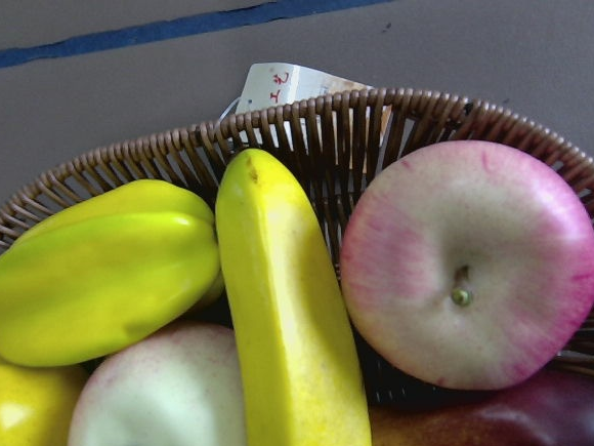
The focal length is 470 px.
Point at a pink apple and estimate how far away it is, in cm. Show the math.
Location: (470, 261)
Edges: (378, 352), (556, 174)
Size in pixels = sqrt((556 - 378)^2 + (352 - 174)^2) = 252 px
Physical size ≈ 7.6 cm
Distance = focal length * physical size / size in pixels = 470 * 7.6 / 252 = 14.2 cm
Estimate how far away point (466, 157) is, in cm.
14.1
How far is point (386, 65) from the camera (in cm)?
22.4
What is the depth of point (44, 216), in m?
0.21
